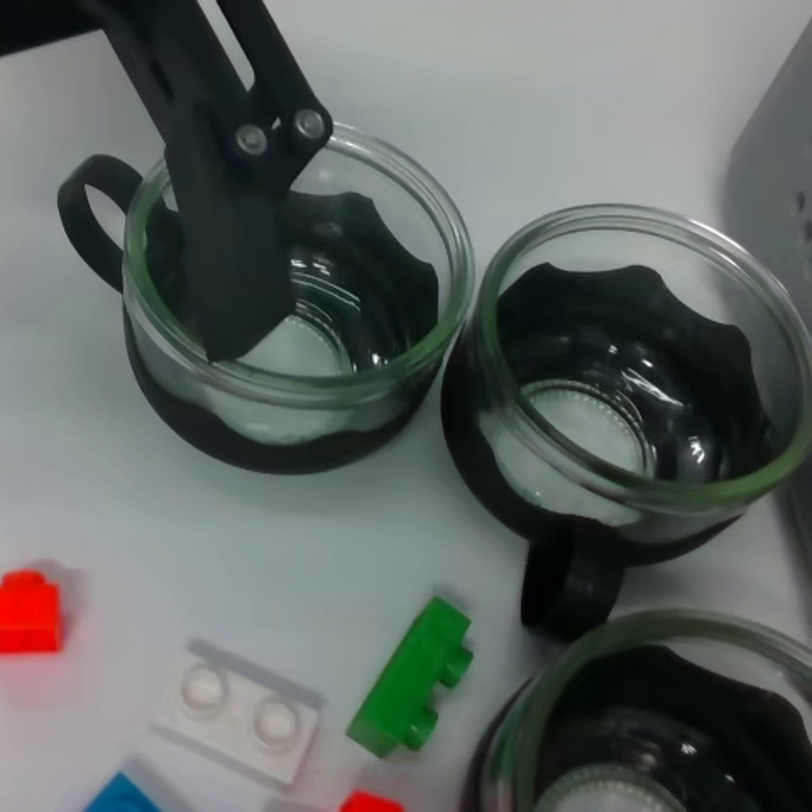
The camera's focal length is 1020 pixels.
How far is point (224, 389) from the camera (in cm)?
20.7
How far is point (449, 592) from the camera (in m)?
0.232
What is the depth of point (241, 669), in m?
0.217
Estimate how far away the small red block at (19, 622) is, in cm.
20.4
